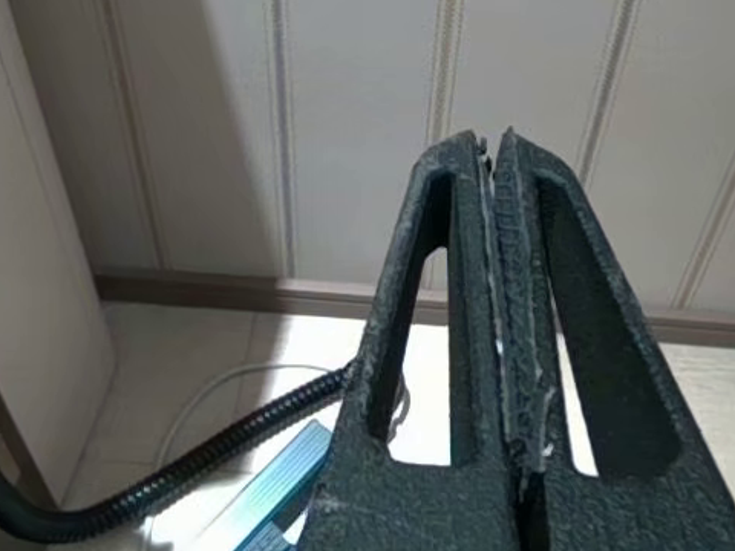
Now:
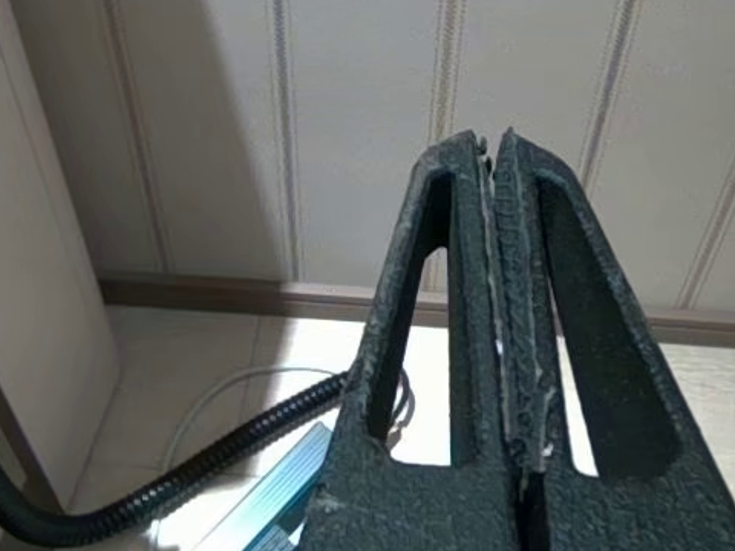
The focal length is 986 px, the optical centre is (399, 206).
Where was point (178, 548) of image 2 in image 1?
[172, 545]
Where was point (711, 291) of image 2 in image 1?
[707, 291]
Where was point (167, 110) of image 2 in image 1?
[164, 106]
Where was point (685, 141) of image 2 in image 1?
[682, 141]
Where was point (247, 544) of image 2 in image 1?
[241, 541]
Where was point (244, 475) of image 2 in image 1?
[238, 471]
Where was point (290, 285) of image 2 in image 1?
[285, 282]
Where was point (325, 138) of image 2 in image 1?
[322, 135]
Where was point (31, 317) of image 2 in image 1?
[26, 313]
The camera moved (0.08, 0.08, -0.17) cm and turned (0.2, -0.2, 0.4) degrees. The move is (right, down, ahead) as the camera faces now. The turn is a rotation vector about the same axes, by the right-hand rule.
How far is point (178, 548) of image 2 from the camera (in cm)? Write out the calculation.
In image 1: (172, 545)
Lens distortion: small
Without the rotation = (172, 545) rotated by (-0.2, 0.2, -0.4) degrees = (178, 550)
Shift in y = 550 - 548 = 2 px, too small to triangulate
Depth by eye ≈ 81.9 cm
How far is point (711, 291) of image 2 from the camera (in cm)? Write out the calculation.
In image 1: (707, 291)
Lens distortion: small
Without the rotation = (707, 291) rotated by (-0.2, 0.2, -0.4) degrees = (711, 292)
Shift in y = 292 - 291 = 1 px, too small to triangulate
Depth by eye ≈ 89.4 cm
